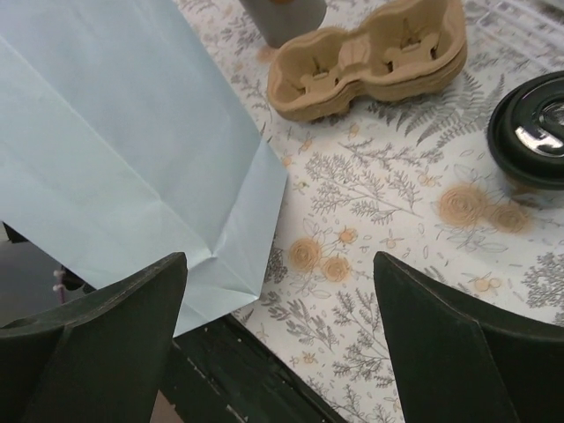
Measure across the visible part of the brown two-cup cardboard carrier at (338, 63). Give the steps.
Physical span: about 21.3 cm
Opposite edges: (268, 80), (465, 34)
Span in the image = sqrt((465 - 268)^2 + (80 - 34)^2) = 202 px
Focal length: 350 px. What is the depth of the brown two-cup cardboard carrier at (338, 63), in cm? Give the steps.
Distance = focal length * physical span / span in the image = 350 * 21.3 / 202 = 36.9 cm
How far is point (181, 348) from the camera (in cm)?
43.8
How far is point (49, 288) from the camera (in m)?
0.604
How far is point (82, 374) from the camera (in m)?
0.072
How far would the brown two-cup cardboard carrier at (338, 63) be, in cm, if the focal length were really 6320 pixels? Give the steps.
Distance = focal length * physical span / span in the image = 6320 * 21.3 / 202 = 666.4 cm
